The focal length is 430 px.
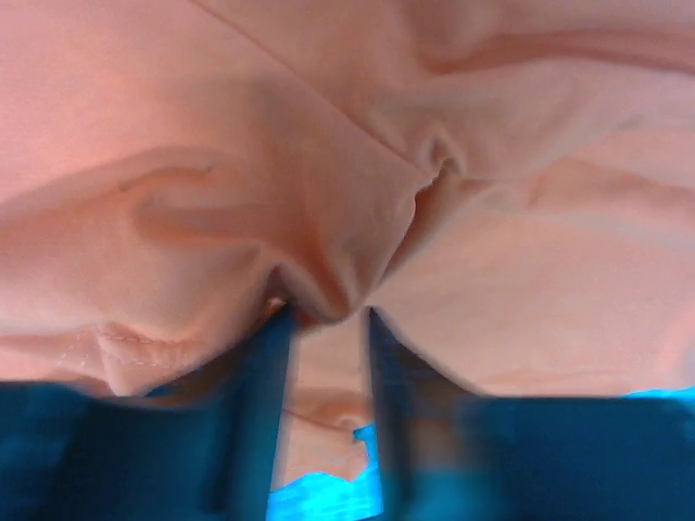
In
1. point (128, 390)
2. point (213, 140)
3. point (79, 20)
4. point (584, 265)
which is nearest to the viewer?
point (79, 20)

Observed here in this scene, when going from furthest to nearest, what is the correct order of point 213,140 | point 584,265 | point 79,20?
1. point 584,265
2. point 213,140
3. point 79,20

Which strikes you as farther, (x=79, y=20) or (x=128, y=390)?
(x=128, y=390)

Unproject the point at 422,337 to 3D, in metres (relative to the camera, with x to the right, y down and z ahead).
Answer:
(0.035, 0.034, 0.195)

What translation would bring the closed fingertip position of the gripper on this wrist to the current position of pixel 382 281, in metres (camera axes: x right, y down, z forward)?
(0.020, -0.011, 0.009)

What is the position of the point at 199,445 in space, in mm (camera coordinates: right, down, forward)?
(-23, 28, 66)

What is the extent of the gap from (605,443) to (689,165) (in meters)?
0.15

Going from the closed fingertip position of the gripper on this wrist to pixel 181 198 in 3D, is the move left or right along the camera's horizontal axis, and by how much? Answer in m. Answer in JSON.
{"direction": "left", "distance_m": 0.039}

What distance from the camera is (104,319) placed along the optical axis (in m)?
0.13

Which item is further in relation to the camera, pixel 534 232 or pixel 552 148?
pixel 534 232

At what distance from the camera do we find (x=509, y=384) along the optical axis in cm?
24.2

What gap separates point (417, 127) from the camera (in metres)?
0.12

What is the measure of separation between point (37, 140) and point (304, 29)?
7.0cm

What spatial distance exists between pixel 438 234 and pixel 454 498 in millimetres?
100

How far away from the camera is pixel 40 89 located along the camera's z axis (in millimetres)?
95

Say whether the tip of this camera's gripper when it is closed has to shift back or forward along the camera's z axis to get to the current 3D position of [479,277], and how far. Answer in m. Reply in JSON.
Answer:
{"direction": "forward", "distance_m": 0.025}

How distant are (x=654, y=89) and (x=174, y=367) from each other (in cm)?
17.0

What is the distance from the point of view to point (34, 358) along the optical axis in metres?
0.14

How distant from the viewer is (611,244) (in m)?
0.17

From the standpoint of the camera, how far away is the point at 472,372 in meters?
0.22

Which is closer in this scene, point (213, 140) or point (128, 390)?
point (213, 140)

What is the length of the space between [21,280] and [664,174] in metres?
0.20

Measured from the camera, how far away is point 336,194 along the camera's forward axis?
125 millimetres

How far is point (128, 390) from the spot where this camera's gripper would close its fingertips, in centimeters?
8.1

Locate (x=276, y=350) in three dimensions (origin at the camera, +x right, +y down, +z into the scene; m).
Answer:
(-0.021, 0.026, 0.130)

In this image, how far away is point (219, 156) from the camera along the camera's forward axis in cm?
11.3
